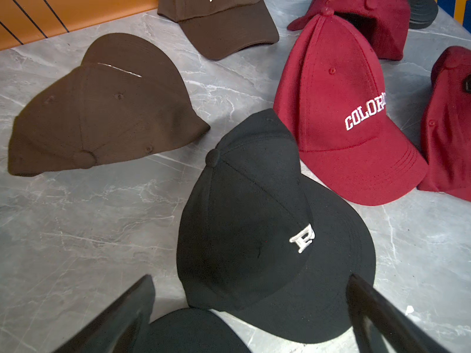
If the camera fired its flash, would the black cap seen at <275, 241> catch more of that light than the red COLORADO cap seen at <357, 152>?
Answer: yes
To line the red COLORADO cap seen at <357, 152> up horizontally with the black cap seen at <275, 241> in the image, which way should it slide, right or left?
Answer: left
To widen the gap between the red COLORADO cap seen at <357, 152> and the black cap seen at <275, 241> by nudging only the black cap seen at <275, 241>, which side of the black cap seen at <275, 241> do you touch, left or right, in the camera's view?
Answer: right
Consider two claims. First: the black cap seen at <275, 241> is farther from the lens than the red COLORADO cap seen at <357, 152>. Second: the red COLORADO cap seen at <357, 152> is farther from the lens than the black cap seen at <275, 241>. Which one is wrong, the second claim or the first claim?
Answer: the first claim
